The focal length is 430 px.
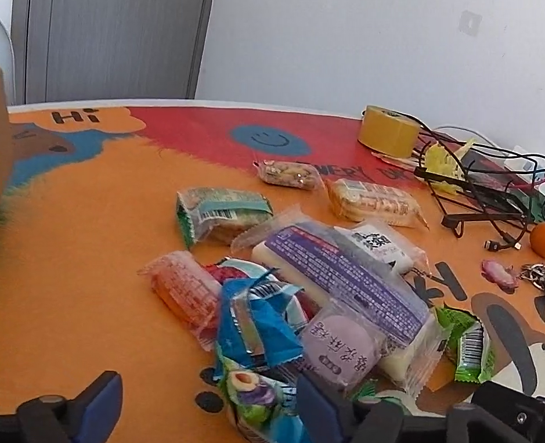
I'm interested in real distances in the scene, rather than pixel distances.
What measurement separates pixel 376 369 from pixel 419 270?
115mm

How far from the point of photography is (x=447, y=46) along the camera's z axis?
87.2 cm

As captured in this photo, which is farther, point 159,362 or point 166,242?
point 166,242

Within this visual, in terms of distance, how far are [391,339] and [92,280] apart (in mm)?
165

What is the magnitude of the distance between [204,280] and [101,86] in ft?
5.942

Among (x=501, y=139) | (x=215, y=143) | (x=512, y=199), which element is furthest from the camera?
(x=501, y=139)

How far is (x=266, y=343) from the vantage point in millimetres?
184

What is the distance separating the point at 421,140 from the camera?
67.9cm

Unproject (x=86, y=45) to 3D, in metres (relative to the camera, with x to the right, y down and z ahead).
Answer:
(-0.756, -0.773, 1.614)

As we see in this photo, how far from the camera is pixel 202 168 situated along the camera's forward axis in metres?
0.380

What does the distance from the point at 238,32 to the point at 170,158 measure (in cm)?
142.5

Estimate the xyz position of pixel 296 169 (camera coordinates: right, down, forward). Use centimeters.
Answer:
(2.2, -4.6, 38.5)

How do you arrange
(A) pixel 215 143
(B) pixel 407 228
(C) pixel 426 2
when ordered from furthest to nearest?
(C) pixel 426 2
(A) pixel 215 143
(B) pixel 407 228

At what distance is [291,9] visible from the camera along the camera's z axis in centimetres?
133.2

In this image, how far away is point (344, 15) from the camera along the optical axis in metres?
1.132

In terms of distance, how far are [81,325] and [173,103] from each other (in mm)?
387

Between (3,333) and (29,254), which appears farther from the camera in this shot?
(29,254)

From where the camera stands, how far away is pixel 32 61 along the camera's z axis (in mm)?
1515

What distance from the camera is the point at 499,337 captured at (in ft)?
0.928

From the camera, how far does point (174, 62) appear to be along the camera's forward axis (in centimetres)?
188.0

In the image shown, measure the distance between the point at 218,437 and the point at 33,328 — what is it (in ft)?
0.344

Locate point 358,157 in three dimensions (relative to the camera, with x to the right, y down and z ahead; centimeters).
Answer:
(10.5, -7.9, 51.7)
